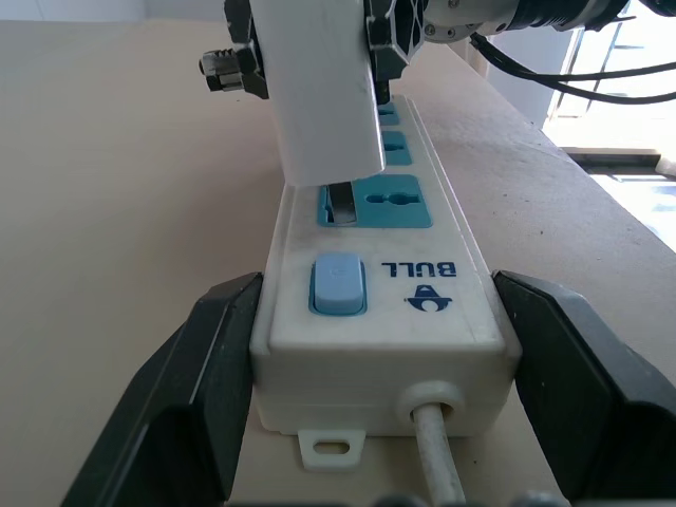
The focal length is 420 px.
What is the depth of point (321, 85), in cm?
8.5
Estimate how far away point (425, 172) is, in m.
0.151
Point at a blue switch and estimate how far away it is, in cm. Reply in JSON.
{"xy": [335, 285], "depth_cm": 9.3}
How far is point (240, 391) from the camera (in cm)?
7.8
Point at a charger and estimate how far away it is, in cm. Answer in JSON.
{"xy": [322, 85], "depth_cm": 8.5}
